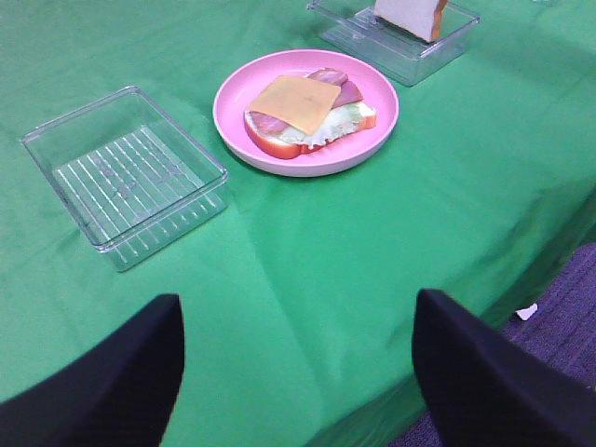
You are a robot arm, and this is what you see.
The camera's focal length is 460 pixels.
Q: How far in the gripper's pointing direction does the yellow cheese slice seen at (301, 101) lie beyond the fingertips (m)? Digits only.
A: 0.426
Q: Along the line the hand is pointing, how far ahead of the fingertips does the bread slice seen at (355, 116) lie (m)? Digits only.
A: 0.413
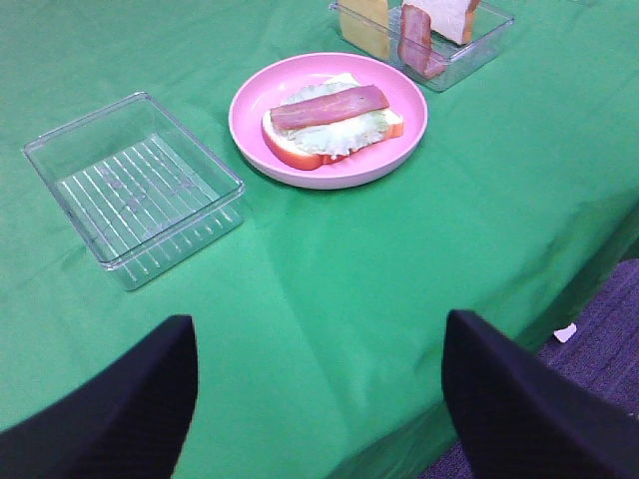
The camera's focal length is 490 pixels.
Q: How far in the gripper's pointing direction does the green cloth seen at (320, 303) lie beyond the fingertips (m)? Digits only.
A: 0.253
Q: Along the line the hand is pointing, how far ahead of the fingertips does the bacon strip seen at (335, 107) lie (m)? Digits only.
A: 0.430
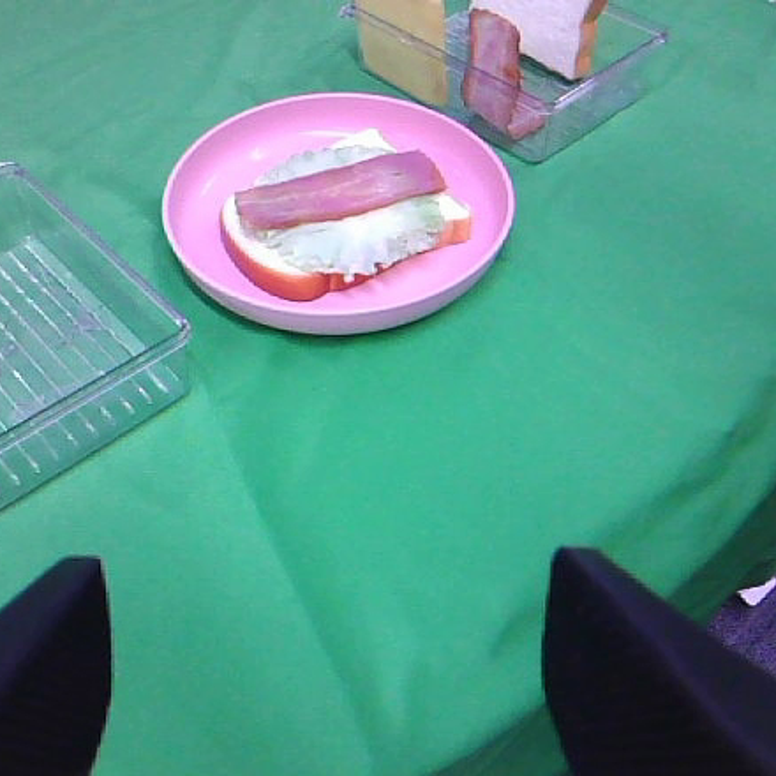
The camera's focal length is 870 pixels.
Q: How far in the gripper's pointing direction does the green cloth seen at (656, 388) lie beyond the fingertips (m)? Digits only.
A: 0.325
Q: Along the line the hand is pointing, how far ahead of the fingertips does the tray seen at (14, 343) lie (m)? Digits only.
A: 0.368
